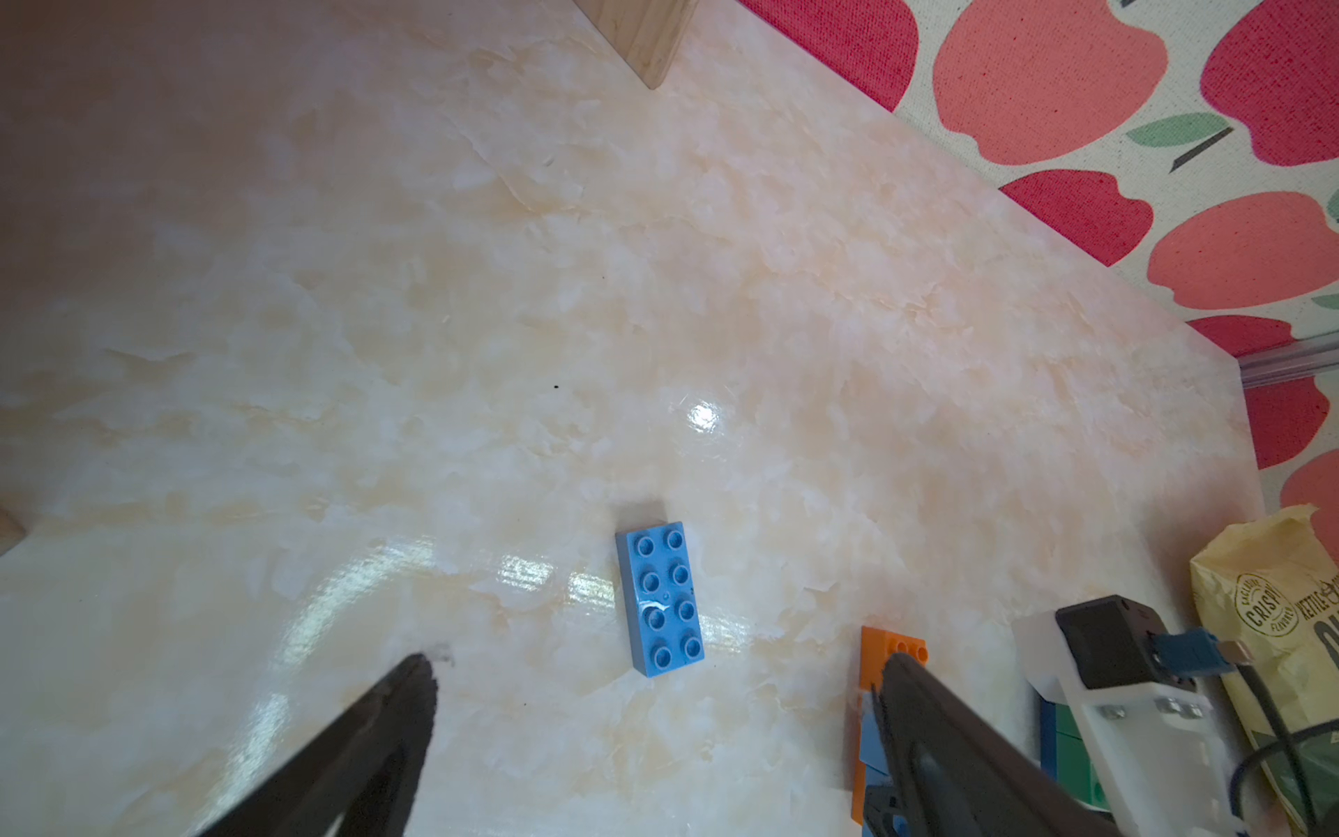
> For a two-finger grasp, how wide is the blue brick?
My estimate is 3.5 centimetres.
> Guess how far the blue brick is from the lens.
The blue brick sits about 23.0 centimetres away.
